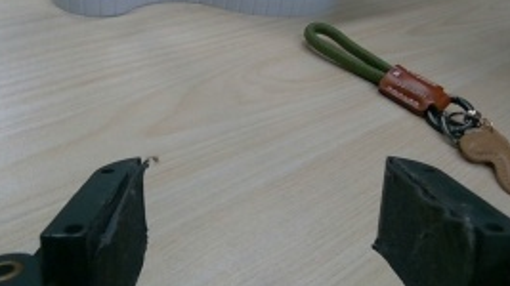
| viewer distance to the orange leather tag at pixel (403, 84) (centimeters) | 25.0 |
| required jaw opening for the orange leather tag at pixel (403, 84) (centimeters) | 2.2 |
